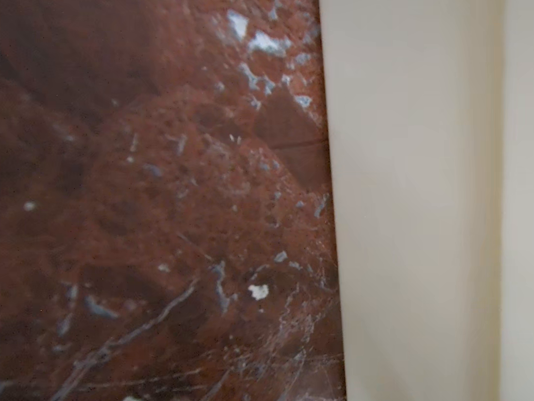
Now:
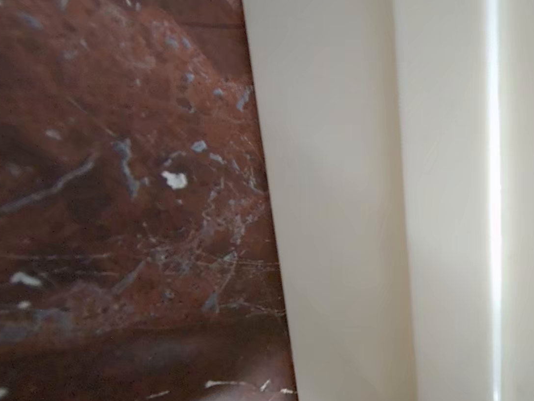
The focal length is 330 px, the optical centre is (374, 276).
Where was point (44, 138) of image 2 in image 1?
[156, 273]
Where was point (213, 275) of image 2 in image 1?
[284, 375]
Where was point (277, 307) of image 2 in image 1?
[337, 396]
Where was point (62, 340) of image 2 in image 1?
out of view
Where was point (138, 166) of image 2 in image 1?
[229, 284]
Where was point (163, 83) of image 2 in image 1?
[255, 205]
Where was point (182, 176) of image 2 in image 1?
[264, 287]
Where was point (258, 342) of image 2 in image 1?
out of view
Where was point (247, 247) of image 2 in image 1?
[315, 344]
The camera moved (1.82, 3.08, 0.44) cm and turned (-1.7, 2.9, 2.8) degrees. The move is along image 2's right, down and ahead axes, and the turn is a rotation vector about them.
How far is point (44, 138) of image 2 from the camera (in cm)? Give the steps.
Same point in image 1: (156, 273)
Lens distortion: small, but non-square pixels can throw off triangulation
Depth by eye ≈ 8.0 cm
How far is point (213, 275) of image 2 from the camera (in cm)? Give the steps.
Same point in image 1: (284, 375)
Lens distortion: small, but non-square pixels can throw off triangulation
Depth by eye ≈ 11.0 cm
